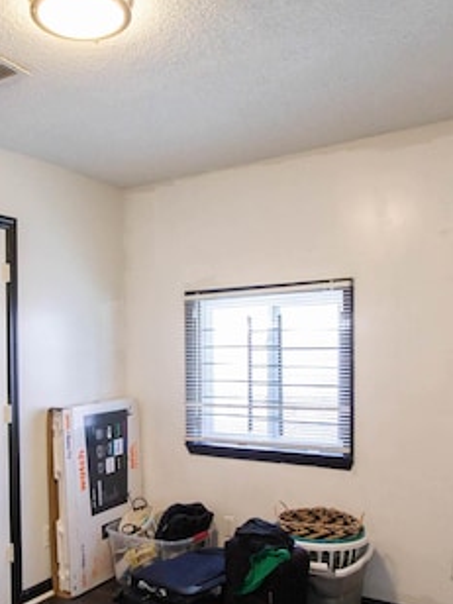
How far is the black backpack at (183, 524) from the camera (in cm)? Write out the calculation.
Edges: (157, 523), (212, 520)
True span: about 32.1 cm
Apparent span = sqrt((212 - 157)^2 + (523 - 520)^2) = 55 px
Focal length: about 570 px
Depth = focal length * true span / apparent span = 570 * 32.1 / 55 = 332.7 cm
